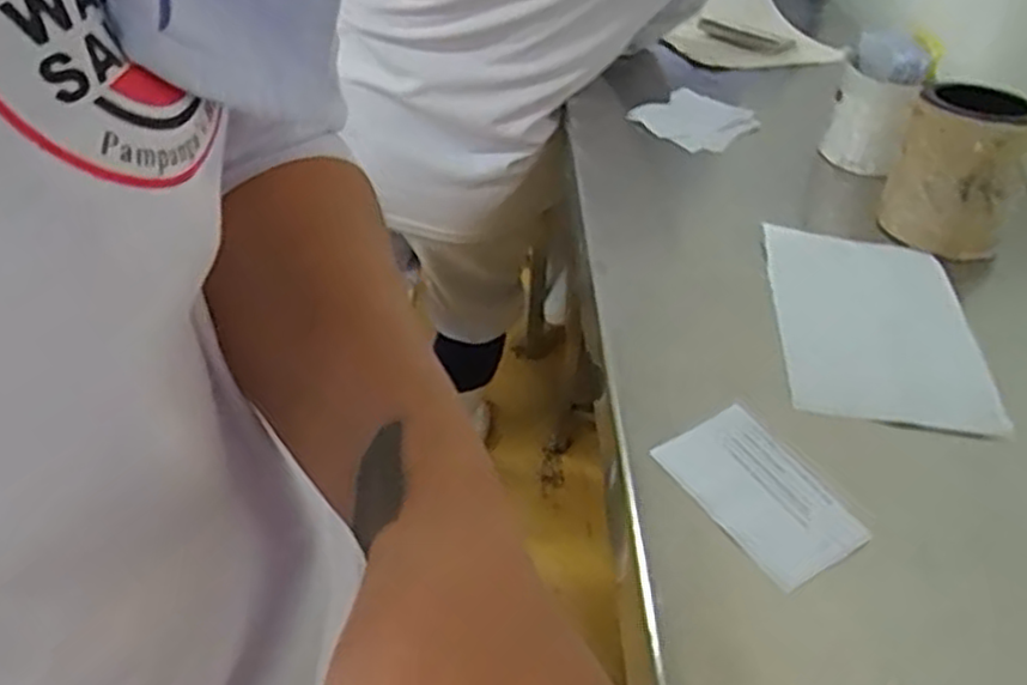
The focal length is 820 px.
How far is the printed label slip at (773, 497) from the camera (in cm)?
46.3
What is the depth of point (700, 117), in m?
0.86
